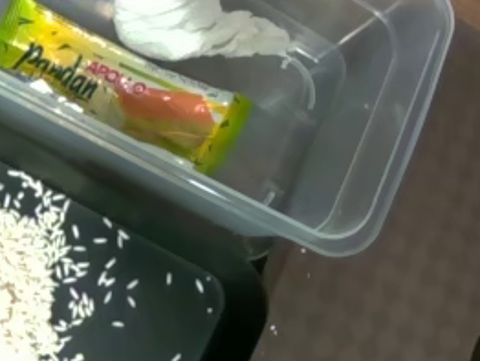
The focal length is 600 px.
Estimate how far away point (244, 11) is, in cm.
32.9
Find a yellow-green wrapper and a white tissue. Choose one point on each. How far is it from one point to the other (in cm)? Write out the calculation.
Yellow-green wrapper: pixel (185, 116), depth: about 31.0 cm
White tissue: pixel (173, 24), depth: about 30.3 cm
Difference across the image: about 4.7 cm
Depth difference = 31.0 - 30.3 = 0.7 cm
Total distance = sqrt(difference across the image^2 + depth difference^2) = sqrt(4.7^2 + 0.7^2) = 4.8 cm
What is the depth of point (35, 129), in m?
0.283
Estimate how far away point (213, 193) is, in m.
0.223
